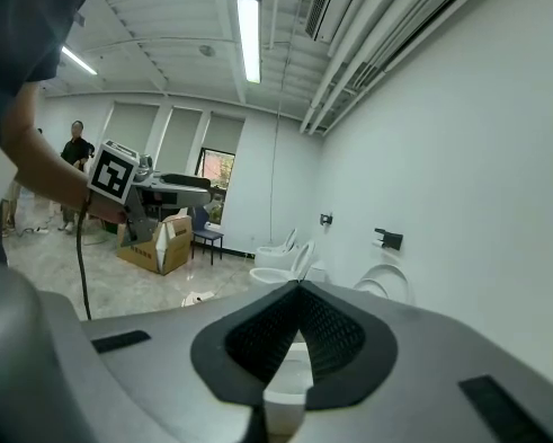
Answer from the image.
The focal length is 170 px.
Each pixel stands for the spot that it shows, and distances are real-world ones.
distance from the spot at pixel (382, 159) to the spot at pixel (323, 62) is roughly 5.2 ft
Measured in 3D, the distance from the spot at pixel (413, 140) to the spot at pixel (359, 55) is 3.2 ft.
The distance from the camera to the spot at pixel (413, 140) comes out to 2.7 ft.
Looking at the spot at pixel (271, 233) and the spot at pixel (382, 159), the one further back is the spot at pixel (271, 233).
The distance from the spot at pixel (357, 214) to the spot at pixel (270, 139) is 8.0 ft.
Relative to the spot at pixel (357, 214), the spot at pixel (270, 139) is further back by 5.4 ft.
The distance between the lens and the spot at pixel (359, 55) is 3.2 ft.
